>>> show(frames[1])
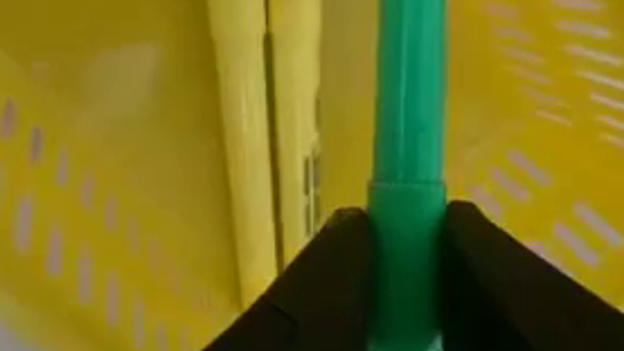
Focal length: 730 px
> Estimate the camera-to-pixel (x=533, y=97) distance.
6.7 inches
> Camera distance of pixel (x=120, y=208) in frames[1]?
6.2 inches
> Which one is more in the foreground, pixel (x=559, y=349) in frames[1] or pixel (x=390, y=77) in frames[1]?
pixel (x=559, y=349) in frames[1]
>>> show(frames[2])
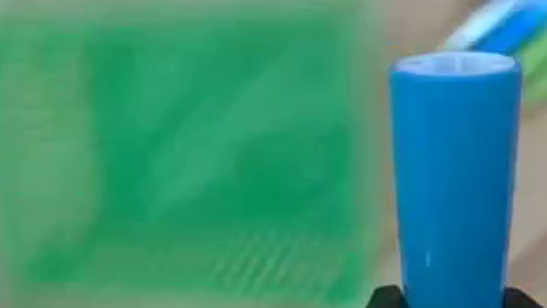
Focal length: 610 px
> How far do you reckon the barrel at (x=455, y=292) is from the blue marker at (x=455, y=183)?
0.6 inches
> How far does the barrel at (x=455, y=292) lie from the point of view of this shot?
3.3 inches
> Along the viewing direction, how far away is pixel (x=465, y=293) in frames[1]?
3.4 inches
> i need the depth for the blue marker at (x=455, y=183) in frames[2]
3.2 inches
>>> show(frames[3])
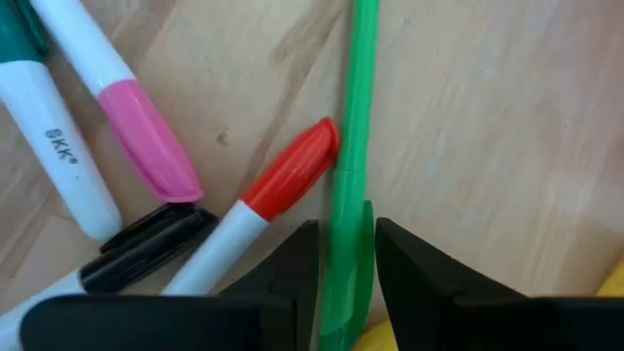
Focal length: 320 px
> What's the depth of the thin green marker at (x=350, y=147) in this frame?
4.1 inches
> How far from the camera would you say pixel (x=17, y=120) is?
3.2 inches
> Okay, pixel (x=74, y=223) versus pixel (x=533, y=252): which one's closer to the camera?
pixel (x=74, y=223)
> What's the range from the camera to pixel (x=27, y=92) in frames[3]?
3.2 inches
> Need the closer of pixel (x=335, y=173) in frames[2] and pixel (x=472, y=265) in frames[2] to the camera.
pixel (x=472, y=265) in frames[2]
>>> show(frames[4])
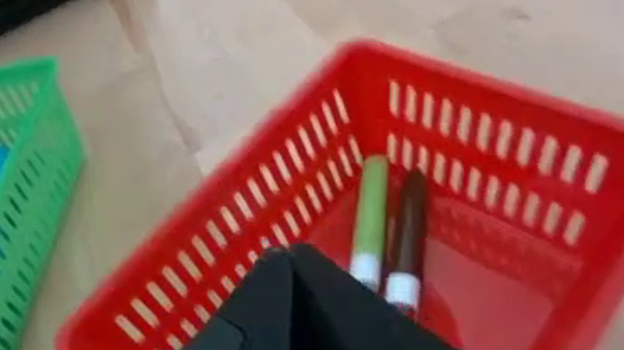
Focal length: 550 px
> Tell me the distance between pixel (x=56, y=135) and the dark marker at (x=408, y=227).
6.5 inches
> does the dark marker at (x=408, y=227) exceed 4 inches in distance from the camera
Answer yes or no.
yes
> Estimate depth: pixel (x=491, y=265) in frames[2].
3.3 inches
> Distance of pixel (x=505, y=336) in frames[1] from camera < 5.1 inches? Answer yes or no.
yes
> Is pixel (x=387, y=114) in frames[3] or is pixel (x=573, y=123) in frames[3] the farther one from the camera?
pixel (x=573, y=123) in frames[3]
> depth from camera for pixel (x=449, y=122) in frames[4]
7.8 inches
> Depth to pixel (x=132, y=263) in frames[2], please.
12.3 inches
